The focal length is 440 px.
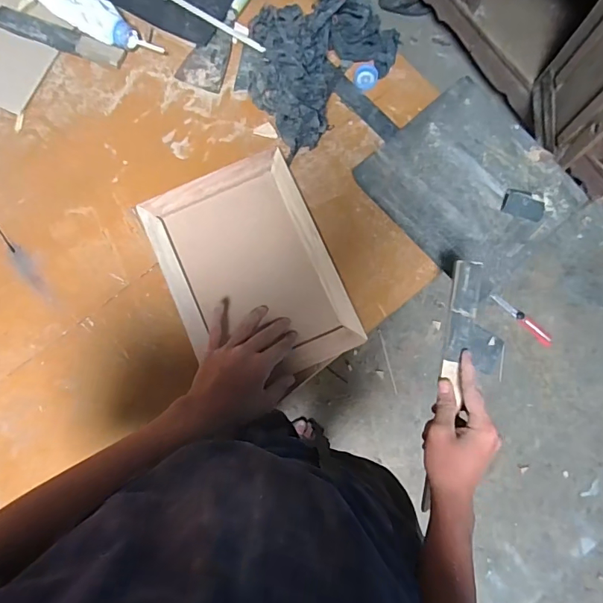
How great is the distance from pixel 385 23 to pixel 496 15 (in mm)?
393

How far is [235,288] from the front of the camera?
59.2 cm

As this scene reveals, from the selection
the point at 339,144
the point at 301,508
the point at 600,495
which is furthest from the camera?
the point at 600,495

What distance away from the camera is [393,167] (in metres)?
0.630

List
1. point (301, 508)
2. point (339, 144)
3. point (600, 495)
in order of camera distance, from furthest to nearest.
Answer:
point (600, 495) → point (339, 144) → point (301, 508)

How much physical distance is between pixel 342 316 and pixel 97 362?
0.329 metres

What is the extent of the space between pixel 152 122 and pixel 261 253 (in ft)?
0.841

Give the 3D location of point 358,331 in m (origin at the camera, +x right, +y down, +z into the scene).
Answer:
(0.071, 0.040, 0.567)

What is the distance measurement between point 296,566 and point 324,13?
63.6cm

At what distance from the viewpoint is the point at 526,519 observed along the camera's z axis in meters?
1.255

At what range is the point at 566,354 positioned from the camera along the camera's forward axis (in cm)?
137.6

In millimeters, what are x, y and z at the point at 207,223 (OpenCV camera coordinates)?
(-130, -105, 606)

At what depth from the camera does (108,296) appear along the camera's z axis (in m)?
0.587

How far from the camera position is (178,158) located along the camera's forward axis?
0.635 m

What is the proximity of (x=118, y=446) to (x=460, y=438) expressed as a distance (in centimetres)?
34.6

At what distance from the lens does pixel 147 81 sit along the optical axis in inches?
25.94

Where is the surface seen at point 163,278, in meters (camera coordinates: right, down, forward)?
(-0.187, -0.029, 0.589)

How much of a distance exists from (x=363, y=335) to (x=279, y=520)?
30.7 centimetres

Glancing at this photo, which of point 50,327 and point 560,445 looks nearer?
point 50,327

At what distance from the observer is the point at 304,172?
0.626 m

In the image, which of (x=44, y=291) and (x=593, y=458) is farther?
(x=593, y=458)

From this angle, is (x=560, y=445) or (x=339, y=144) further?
(x=560, y=445)

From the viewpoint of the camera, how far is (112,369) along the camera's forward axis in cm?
56.4
